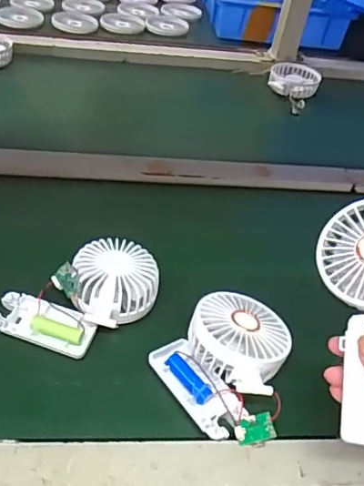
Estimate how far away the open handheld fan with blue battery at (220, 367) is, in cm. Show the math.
Endpoints: (220, 291), (220, 440)
Real span ≈ 13.2 cm
Apparent span = 440 − 291 = 149 px
Focal length ≈ 510 px
Depth = focal length × real span ÷ apparent span = 510 × 13.2 ÷ 149 = 45.2 cm
